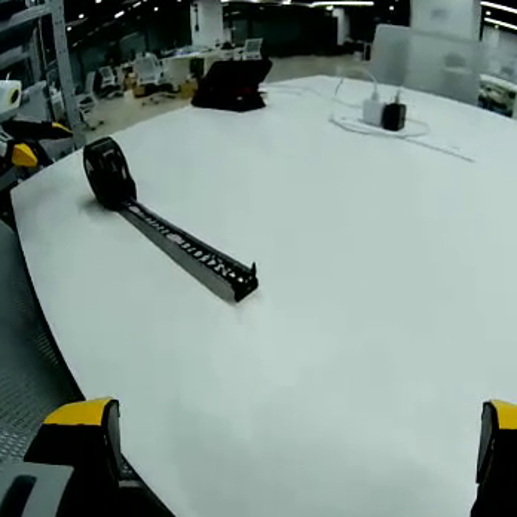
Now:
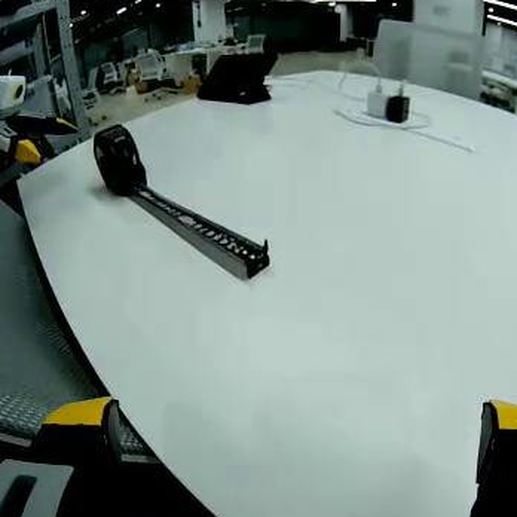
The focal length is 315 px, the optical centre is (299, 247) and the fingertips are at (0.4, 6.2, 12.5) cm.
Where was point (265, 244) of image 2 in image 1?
[253, 266]
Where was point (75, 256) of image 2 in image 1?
[65, 274]
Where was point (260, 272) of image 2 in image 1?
[249, 295]
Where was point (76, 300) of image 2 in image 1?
[65, 323]
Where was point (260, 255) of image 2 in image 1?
[248, 278]
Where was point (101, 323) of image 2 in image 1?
[90, 346]
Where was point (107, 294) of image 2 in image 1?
[95, 316]
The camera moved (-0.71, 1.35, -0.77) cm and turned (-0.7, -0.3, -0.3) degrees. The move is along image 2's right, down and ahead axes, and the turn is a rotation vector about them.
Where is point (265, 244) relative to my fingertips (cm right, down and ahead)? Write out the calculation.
Match in image 1: (253, 266)
Lens distortion: small
With the camera's turn undone = (253, 266) rotated by (0.7, 0.3, 0.3) degrees = (255, 262)
Shift in y = 262 - 244 = 18 px
Pixels from centre = 262 - 247 = 15 px
Depth = (focal length × move down - pixels from centre × move ahead) / shift = (315 × 1.35 - 15 × (-0.77)) / 18 = (425.25 - (-11.55)) / 18 = 436.8 / 18 = 24.3 cm
Right of the camera = (x - centre x) × depth / focal length = (265 - 299) × 24.3 / 315 = -2.6 cm
Down from the camera = (y - centre y) × depth / focal length = (244 - 247) × 24.3 / 315 = -0.2 cm
From the fingertips = (right, down, depth) - fingertips = (-2.6, -0.2, 24.3) - (0.4, 6.2, 12.5) = (-3.0, -6.4, 11.8) cm
Between the fingers? no
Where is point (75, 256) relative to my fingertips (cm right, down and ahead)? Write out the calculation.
Match in image 1: (65, 274)
Lens distortion: too large to triangulate
Depth by eye ≈ 25.0 cm
Right of the camera ≈ -21.9 cm
Down from the camera ≈ 0.9 cm
From the fingertips = (right, down, depth) - fingertips = (-21.9, 0.9, 25.0) - (0.4, 6.2, 12.5) = (-22.3, -5.3, 12.5) cm
Between the fingers? no
